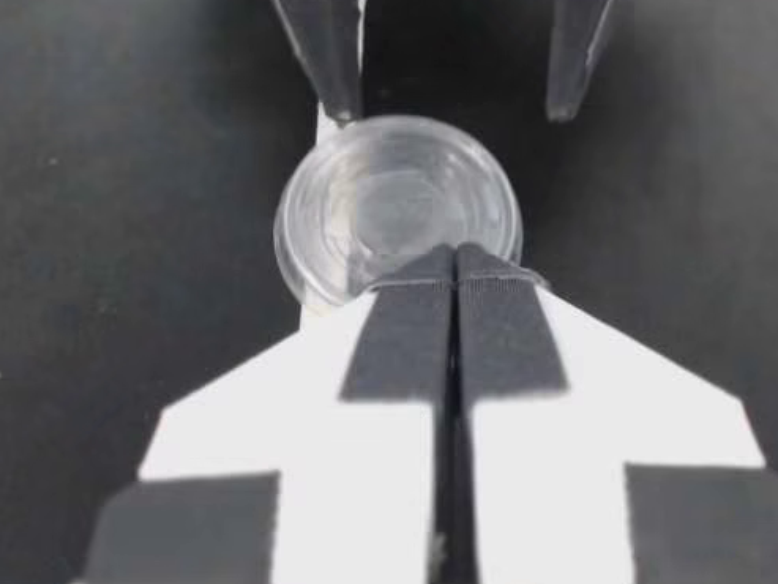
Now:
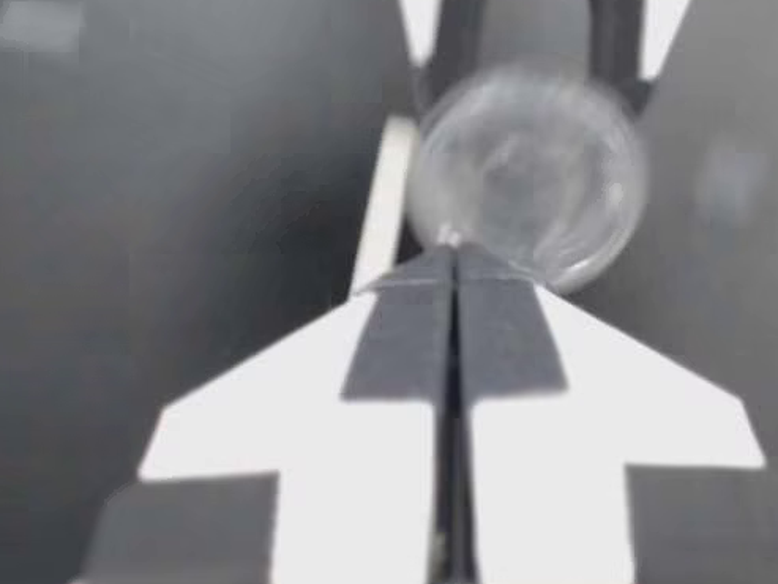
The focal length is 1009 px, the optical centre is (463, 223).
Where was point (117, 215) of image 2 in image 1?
[38, 89]
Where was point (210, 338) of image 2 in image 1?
[168, 216]
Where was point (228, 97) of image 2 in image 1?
out of view
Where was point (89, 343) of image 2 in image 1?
[30, 247]
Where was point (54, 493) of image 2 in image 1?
[20, 427]
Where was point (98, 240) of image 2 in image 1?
[21, 124]
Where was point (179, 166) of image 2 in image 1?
[100, 15]
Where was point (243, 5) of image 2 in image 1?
out of view
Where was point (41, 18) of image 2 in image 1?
out of view
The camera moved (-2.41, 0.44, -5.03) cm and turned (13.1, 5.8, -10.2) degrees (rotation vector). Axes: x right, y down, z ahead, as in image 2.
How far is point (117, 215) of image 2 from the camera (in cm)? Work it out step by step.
Same point in image 1: (38, 89)
Lens distortion: small
Without the rotation = (38, 89) rotated by (-13.1, -5.8, 10.2) degrees = (-70, 234)
Shift in x = -70 − 117 = -187 px
Pixels from centre = -70 − 463 = -533 px
Depth = (focal length × move right − pixels from centre × move ahead) / shift = (1009 × (-2.41) − (-533) × (-5.03)) / (-187) = (-2431.69 − 2680.99) / (-187) = -5112.68 / (-187) = 27.3 cm
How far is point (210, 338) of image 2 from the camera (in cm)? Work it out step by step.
Same point in image 1: (168, 216)
Lens distortion: small
Without the rotation = (168, 216) rotated by (-13.1, -5.8, 10.2) degrees = (32, 388)
Shift in x = 32 − 210 = -178 px
Pixels from centre = 32 − 463 = -431 px
Depth = (focal length × move right − pixels from centre × move ahead) / shift = (1009 × (-2.41) − (-431) × (-5.03)) / (-178) = (-2431.69 − 2167.93) / (-178) = -4599.62 / (-178) = 25.8 cm
